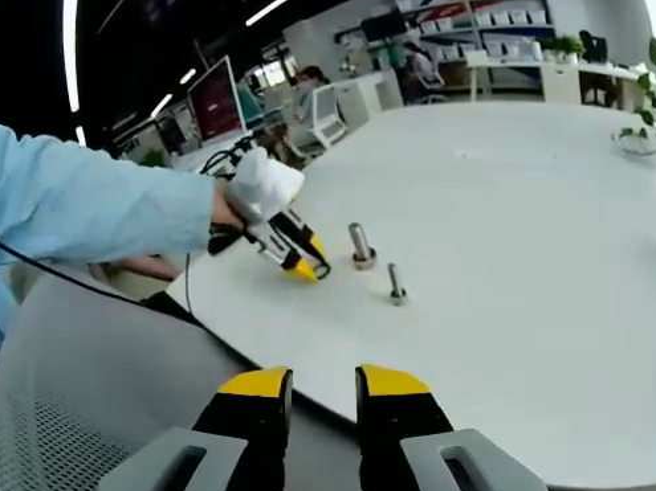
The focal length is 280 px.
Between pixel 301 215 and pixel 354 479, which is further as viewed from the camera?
pixel 301 215

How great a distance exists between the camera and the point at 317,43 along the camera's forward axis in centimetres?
438.9

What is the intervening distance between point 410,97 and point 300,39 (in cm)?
250.2

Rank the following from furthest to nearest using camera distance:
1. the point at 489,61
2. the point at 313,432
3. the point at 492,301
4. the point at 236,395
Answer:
the point at 489,61 → the point at 492,301 → the point at 313,432 → the point at 236,395

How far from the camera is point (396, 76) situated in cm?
363.9

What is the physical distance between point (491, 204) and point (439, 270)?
176mm

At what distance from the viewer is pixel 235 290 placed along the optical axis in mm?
470

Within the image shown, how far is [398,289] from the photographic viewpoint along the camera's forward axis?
0.32m

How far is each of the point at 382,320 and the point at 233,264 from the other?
34.6 cm

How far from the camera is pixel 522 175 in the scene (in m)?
0.44

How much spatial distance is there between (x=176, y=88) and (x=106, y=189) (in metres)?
5.53

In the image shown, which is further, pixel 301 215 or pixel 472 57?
pixel 472 57

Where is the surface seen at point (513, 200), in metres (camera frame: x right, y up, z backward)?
(0.318, 0.076, -0.399)

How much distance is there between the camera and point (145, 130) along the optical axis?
4.17 m

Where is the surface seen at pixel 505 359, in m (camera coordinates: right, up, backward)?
(0.178, -0.112, -0.221)

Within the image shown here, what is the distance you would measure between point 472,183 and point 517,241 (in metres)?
0.19

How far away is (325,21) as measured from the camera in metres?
4.15

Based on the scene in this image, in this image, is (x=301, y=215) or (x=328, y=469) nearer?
(x=328, y=469)

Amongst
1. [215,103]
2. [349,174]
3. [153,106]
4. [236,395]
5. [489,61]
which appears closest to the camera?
[236,395]

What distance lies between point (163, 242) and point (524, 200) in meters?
0.54

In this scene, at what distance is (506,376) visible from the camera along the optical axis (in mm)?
207

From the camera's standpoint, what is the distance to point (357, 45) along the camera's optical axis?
4233mm

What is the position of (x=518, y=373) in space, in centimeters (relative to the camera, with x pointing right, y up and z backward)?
(18.5, -12.2, -20.3)
